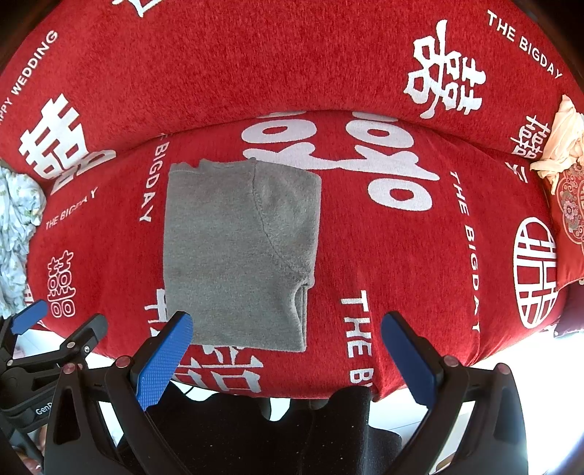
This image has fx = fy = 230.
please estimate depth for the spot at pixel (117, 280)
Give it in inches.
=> Depth: 15.2 in.
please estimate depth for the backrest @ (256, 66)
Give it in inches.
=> Depth: 10.6 in.
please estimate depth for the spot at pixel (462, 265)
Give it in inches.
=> Depth: 12.6 in.
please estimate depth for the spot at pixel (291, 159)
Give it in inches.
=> Depth: 15.0 in.
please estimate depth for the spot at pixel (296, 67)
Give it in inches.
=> Depth: 10.8 in.
